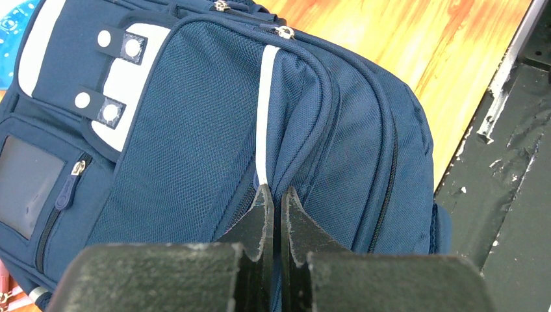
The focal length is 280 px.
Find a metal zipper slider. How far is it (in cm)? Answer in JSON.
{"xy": [64, 201], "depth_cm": 23.9}
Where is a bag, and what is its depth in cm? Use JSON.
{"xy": [179, 103], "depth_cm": 18.5}
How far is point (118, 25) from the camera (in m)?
0.25
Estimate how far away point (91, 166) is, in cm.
24.5
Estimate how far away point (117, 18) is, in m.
0.26
